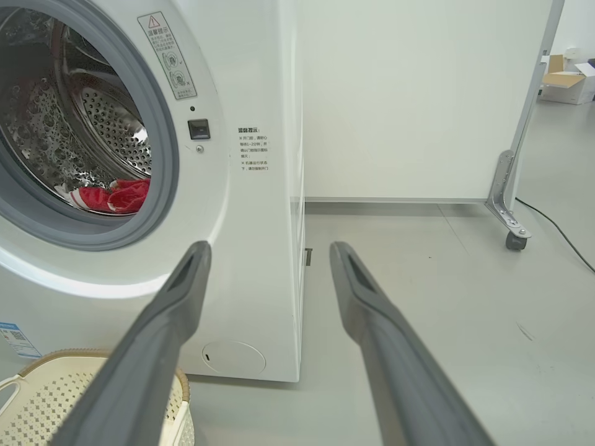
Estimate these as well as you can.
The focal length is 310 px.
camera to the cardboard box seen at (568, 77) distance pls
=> 221.4 cm.
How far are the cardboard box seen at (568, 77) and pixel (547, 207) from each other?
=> 181.0 cm.
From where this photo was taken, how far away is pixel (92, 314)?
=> 43.7 cm.
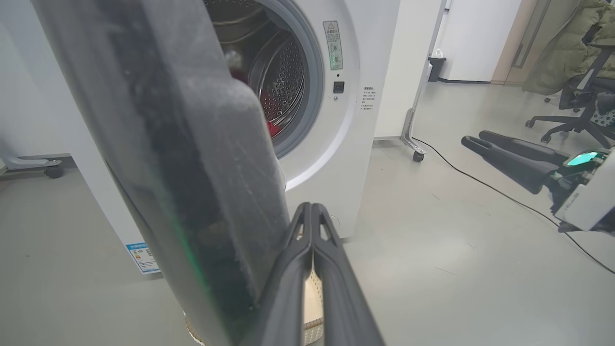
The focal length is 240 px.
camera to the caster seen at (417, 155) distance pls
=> 117.1 cm.
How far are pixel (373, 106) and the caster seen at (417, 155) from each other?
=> 82.0 cm.
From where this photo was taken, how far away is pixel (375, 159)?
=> 115.8 cm.
